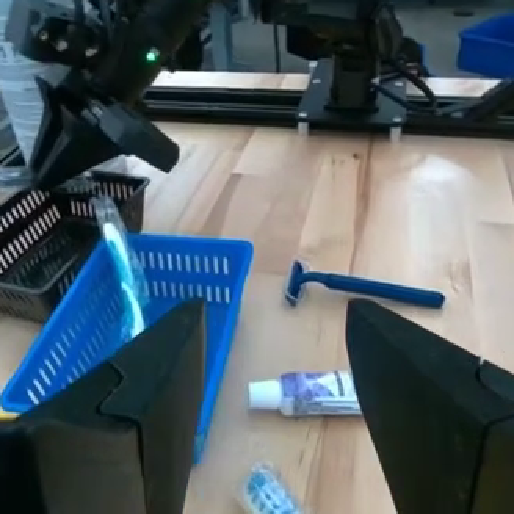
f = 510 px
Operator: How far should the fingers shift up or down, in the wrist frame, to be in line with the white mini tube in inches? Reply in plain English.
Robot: 5.3in down.
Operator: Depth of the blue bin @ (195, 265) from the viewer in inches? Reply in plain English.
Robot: It's roughly 14.6in from the lens.
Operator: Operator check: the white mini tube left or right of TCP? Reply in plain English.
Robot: My answer: right.
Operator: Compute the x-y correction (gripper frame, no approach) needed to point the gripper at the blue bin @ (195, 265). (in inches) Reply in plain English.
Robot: Shift 1.5in left and 3.6in down.
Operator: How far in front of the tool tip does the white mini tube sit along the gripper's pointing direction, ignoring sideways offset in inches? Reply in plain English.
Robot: Looks like 6.1in.
